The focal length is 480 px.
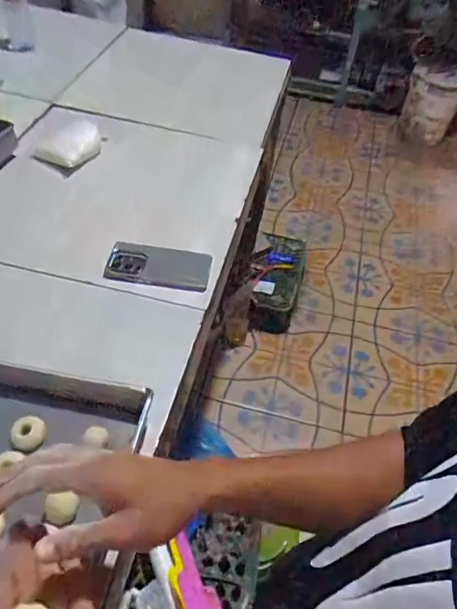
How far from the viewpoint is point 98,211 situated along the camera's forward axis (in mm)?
1314

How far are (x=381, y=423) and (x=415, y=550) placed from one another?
4.951ft

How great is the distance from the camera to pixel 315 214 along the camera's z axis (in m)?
2.523

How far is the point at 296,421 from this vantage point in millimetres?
1652

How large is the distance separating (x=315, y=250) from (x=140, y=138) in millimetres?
1153

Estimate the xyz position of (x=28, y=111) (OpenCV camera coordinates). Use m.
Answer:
(-0.471, -0.455, 1.133)

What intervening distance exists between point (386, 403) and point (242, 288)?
2.262ft

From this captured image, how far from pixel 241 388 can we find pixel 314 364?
1.097 ft

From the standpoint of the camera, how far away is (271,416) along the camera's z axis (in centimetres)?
164.7

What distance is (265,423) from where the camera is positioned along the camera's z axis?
63.94 inches

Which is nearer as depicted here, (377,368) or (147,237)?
(147,237)

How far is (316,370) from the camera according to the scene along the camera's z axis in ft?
5.972

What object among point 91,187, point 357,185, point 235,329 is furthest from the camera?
point 357,185

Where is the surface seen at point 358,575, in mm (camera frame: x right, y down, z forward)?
(87, 180, 319)

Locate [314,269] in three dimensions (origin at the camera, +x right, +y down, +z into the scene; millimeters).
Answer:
(380, -152, 2114)

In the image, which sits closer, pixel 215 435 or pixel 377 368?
pixel 215 435

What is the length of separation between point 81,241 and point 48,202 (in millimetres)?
152

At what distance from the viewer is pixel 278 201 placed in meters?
2.339

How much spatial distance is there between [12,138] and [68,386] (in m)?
0.598

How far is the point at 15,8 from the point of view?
1181 mm

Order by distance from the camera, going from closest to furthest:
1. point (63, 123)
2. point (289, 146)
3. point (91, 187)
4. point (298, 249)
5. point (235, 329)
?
point (63, 123), point (91, 187), point (235, 329), point (298, 249), point (289, 146)

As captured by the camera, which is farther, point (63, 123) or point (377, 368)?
point (377, 368)

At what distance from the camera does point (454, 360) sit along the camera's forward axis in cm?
191.0
